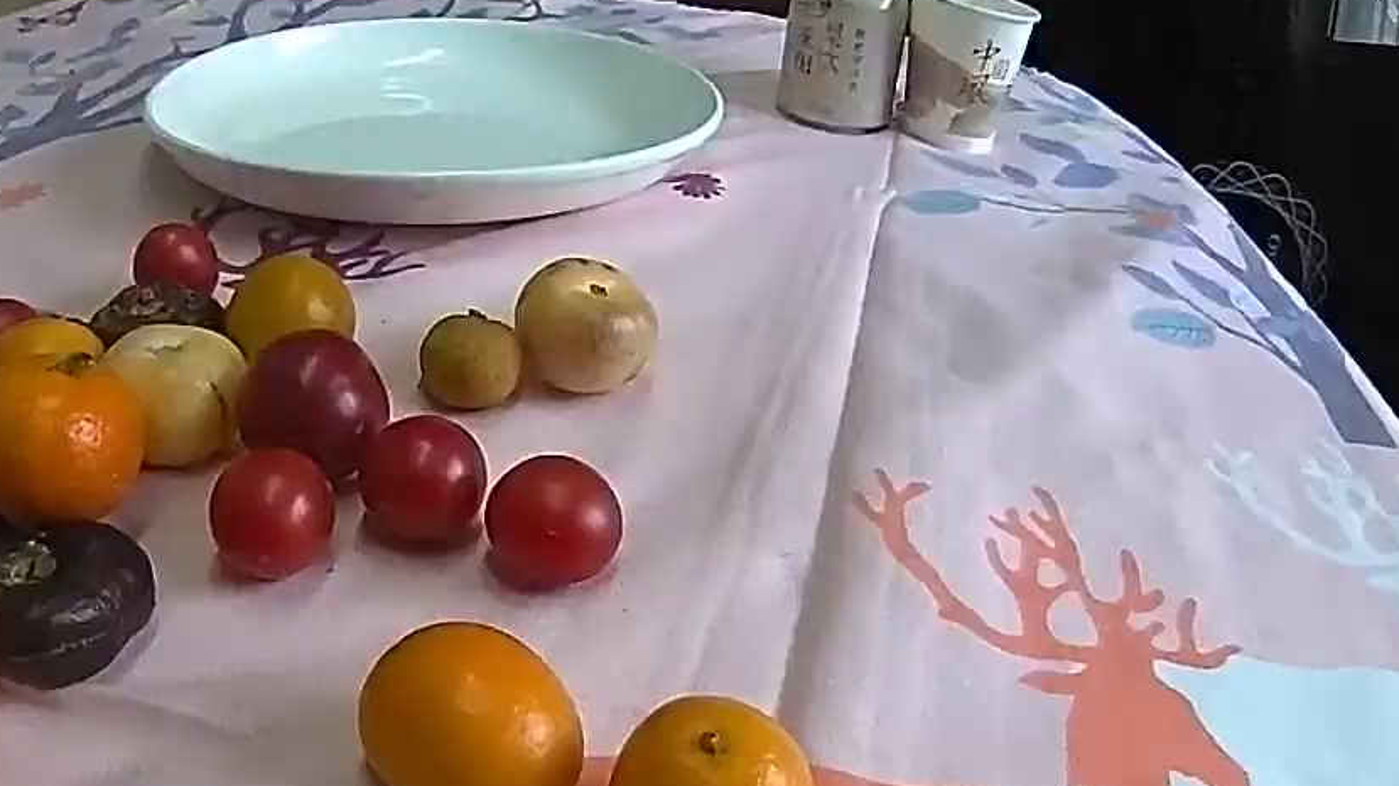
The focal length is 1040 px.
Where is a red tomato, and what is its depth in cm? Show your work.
Location: (557, 520)
Endpoints: (485, 522), (621, 522)
Span in the image = 621 - 485 = 136 px
Physical span ~ 3.0 cm
Distance = focal length * physical span / span in the image = 1040 * 3.0 / 136 = 22.9 cm
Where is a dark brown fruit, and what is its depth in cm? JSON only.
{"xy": [51, 604], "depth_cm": 18.9}
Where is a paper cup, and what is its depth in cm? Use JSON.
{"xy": [969, 32], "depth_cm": 46.6}
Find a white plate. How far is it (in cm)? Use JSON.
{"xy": [444, 125], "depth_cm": 45.9}
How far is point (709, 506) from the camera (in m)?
0.261
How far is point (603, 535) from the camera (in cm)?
22.8
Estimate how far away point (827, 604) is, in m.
0.236
